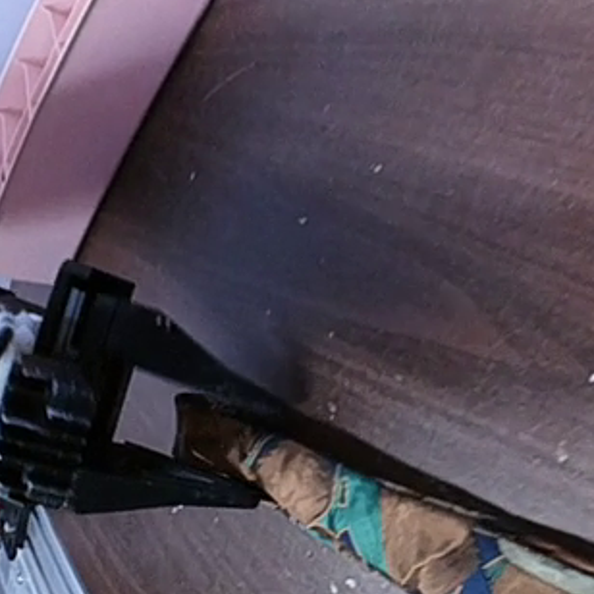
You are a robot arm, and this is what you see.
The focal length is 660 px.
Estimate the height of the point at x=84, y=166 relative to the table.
It's 3.0cm up.
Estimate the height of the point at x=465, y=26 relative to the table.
Its height is 0.0cm.
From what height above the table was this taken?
The camera is at 17.8cm.
